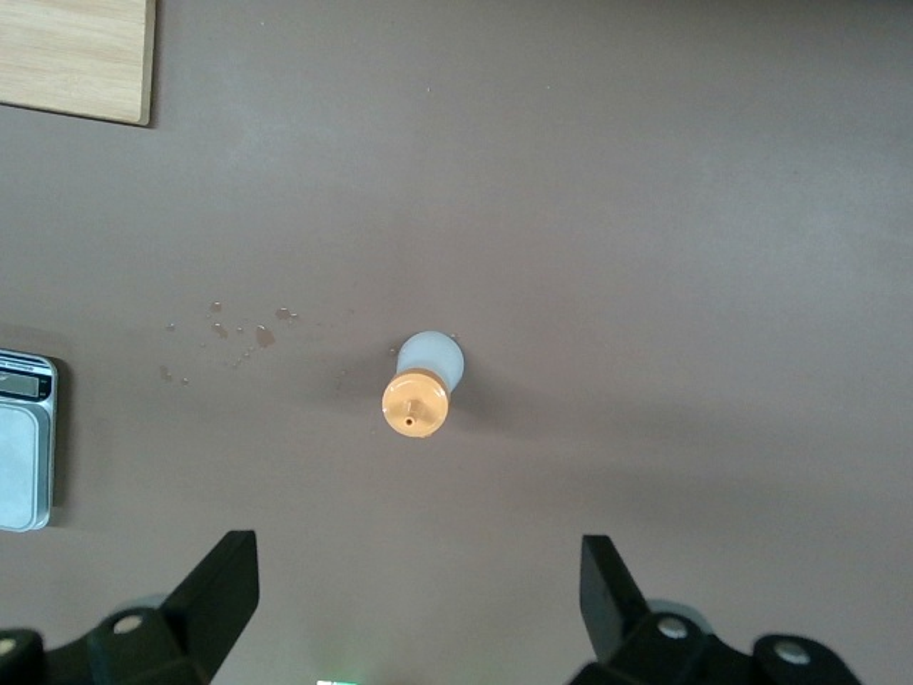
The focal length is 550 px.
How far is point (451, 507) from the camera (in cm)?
62.6
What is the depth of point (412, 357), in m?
0.53
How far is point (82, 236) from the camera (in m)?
0.58
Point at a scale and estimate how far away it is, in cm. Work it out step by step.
Location: (26, 374)
Endpoints: (28, 354), (28, 530)
Apparent size = 530 - 354 = 176 px
Actual size ≈ 19.6 cm
Distance = focal length * actual size / apparent size = 550 * 19.6 / 176 = 61.2 cm
